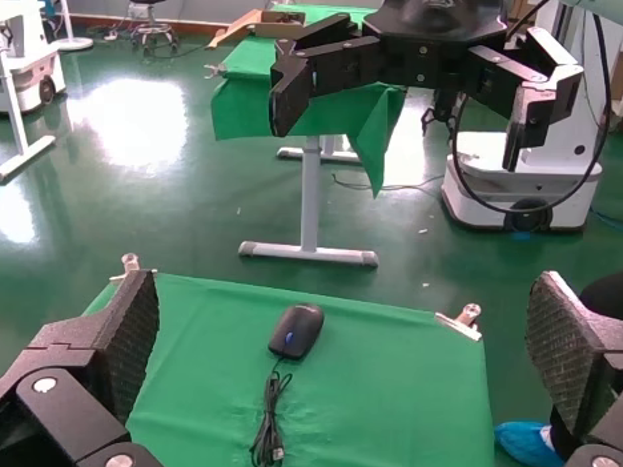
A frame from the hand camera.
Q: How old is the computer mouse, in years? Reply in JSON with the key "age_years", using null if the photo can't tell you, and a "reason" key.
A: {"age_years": null, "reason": "The photo doesn't show how old the mouse is."}
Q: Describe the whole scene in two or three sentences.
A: A black computer mouse with its cable lies on a green cloth clipped over a work surface, with dark gripper jaws on either side. Behind it, another dark gripper hangs in front of a second cloth-covered table and white wheeled equipment. The room has a shiny green floor.
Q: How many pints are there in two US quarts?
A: 4 pints
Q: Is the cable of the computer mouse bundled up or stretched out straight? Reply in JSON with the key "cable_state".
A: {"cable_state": "bundled up"}
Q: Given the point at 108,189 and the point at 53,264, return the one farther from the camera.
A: Of the point at 108,189 and the point at 53,264, the one sitting further away is the point at 108,189.
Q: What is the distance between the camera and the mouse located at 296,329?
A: In camera coordinates, the mouse located at 296,329 has a depth of 0.85 metres.
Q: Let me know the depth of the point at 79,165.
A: The point at 79,165 sits 3.24 metres from the camera.
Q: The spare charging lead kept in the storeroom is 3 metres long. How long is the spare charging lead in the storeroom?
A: 3 metres
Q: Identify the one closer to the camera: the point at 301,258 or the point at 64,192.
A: Of the point at 301,258 and the point at 64,192, nearest the camera position is the point at 301,258.
